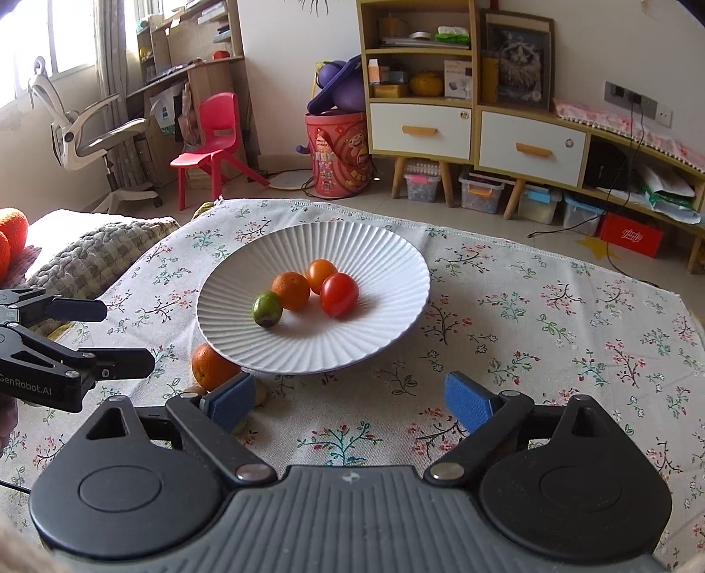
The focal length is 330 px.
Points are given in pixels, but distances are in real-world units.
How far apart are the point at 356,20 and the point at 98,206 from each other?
1.647 meters

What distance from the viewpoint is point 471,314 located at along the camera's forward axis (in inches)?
11.70

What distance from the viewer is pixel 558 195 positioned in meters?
0.951

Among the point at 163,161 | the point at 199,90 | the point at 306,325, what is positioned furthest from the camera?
the point at 163,161

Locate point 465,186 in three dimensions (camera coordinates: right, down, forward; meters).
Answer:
(0.424, -0.416, 1.100)

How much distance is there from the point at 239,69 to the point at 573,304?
1.836 m

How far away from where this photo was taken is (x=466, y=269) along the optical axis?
350 millimetres

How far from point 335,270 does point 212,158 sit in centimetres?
115.0

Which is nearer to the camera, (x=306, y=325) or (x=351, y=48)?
(x=306, y=325)

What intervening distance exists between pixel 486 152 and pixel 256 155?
127.4cm

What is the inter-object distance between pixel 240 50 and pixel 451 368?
184.3 centimetres

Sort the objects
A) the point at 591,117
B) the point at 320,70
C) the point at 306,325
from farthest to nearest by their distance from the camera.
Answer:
the point at 320,70
the point at 591,117
the point at 306,325

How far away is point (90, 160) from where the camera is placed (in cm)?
111.7

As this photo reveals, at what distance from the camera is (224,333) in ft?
0.829

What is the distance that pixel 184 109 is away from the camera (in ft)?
4.166

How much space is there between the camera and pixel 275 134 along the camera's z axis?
5.078 ft

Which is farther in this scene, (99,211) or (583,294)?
(99,211)

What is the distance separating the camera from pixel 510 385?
234 millimetres

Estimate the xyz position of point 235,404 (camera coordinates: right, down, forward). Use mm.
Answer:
(-37, 34, 99)

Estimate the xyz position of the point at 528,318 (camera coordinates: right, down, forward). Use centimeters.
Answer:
(17.5, 1.9, 28.7)

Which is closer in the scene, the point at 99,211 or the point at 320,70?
the point at 320,70

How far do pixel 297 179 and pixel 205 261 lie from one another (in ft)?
3.928

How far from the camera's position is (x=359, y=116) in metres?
1.107
